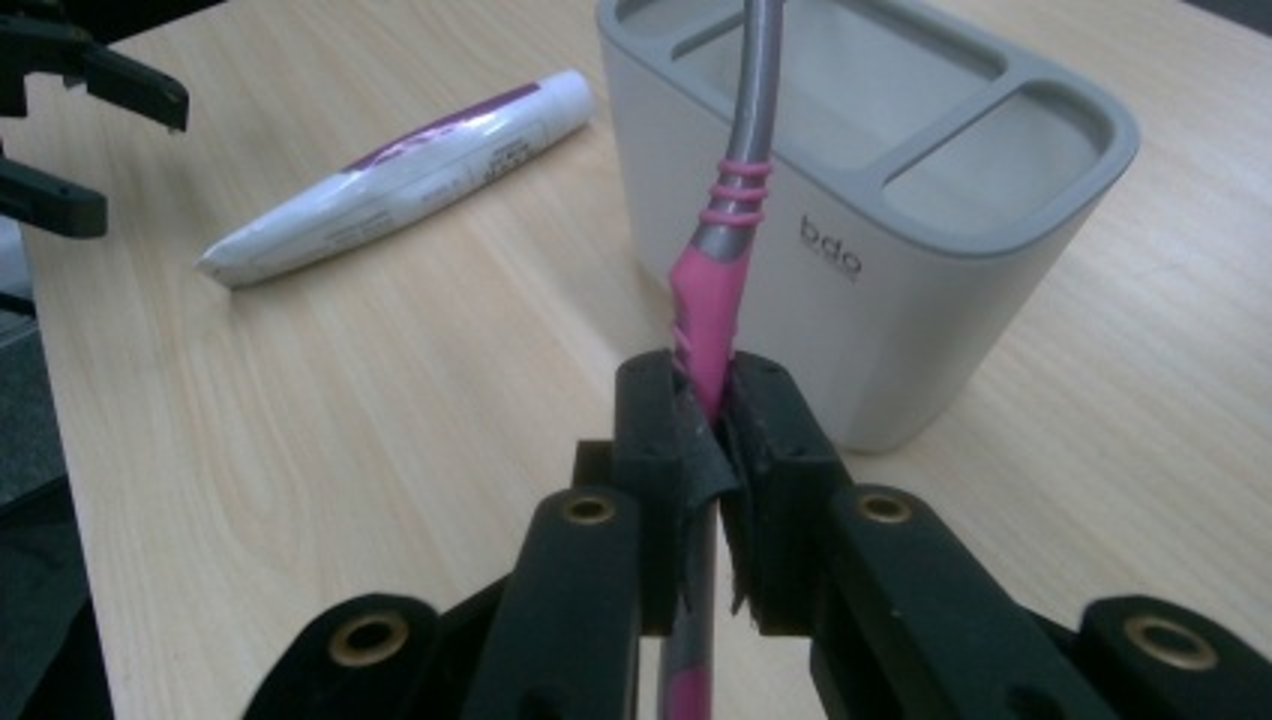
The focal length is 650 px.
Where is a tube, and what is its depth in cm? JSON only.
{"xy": [448, 157], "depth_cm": 30.8}
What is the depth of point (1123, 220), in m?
0.29
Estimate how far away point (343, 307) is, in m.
0.29
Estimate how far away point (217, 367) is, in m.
0.28
